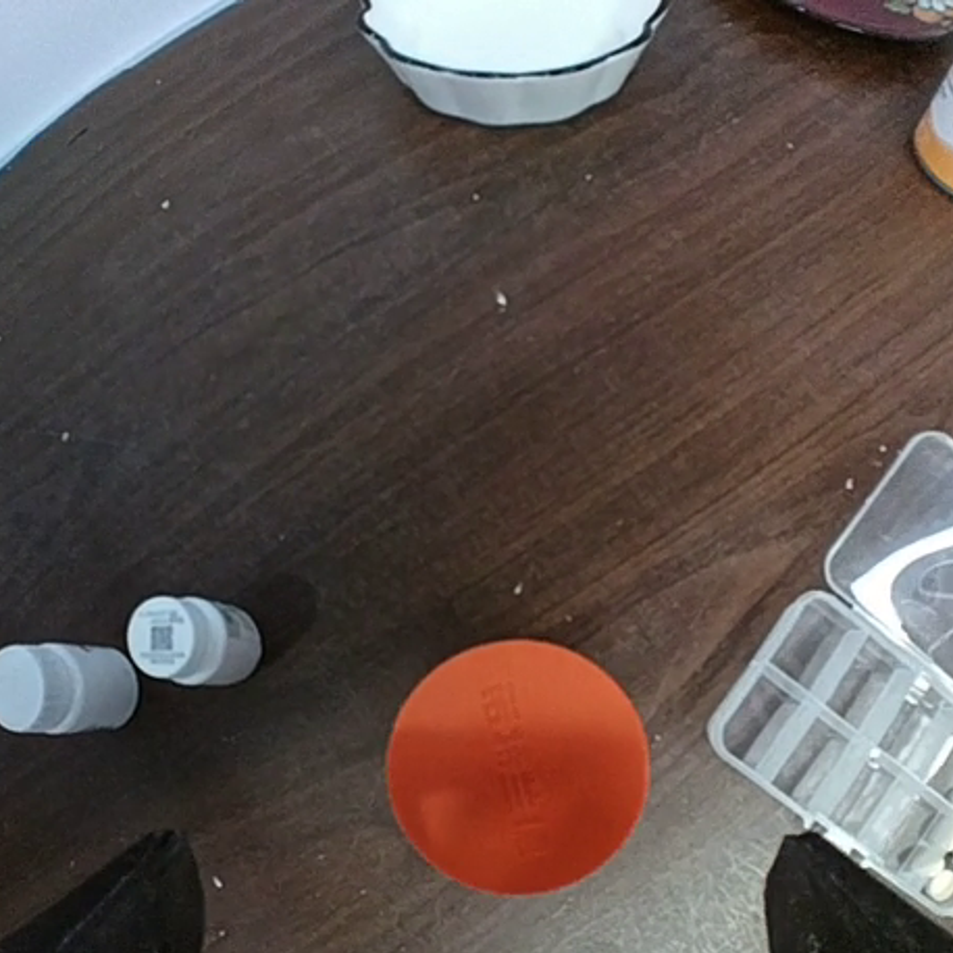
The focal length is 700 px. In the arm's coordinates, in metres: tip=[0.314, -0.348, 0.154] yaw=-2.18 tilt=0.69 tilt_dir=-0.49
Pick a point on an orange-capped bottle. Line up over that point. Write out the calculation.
Orange-capped bottle: pixel (517, 766)
Going straight down, the gripper lands at: (503, 839)
Error right in the image ~ 0.003 m
Error up in the image ~ 0.014 m
Image right, in the arm's axes = (cos(yaw), sin(yaw)) = (cos(-2.18), sin(-2.18)) = (-0.572, -0.820)
Image up, in the arm's axes = (-sin(yaw), cos(yaw)) = (0.820, -0.572)
Move = error right * image right + error up * image up = 0.003 * (-0.572, -0.820) + 0.014 * (0.820, -0.572) = (0.010, -0.010) m
Goal = tip + move = (0.314, -0.348) + (0.010, -0.010) = (0.324, -0.358) m
Distance to move = sqrt(0.010**2 + (-0.010)**2) = 0.014 m
Lined up to begin with (within 0.02 m)? 0.014 < 0.02, so yes
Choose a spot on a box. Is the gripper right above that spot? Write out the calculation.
Box: pixel (835, 720)
Going straight down, the gripper lands at: (503, 839)
Error right in the image ~ 0.108 m
Error up in the image ~ 0.016 m
Image right, in the arm's axes = (cos(yaw), sin(yaw)) = (cos(-2.18), sin(-2.18)) = (-0.572, -0.820)
Image up, in the arm's axes = (-sin(yaw), cos(yaw)) = (0.820, -0.572)
Move = error right * image right + error up * image up = 0.108 * (-0.572, -0.820) + 0.016 * (0.820, -0.572) = (-0.049, -0.098) m
Goal = tip + move = (0.314, -0.348) + (-0.049, -0.098) = (0.265, -0.446) m
Distance to move = sqrt((-0.049)**2 + (-0.098)**2) = 0.110 m
Lined up (within 0.02 m)? 0.110 >= 0.02, so no
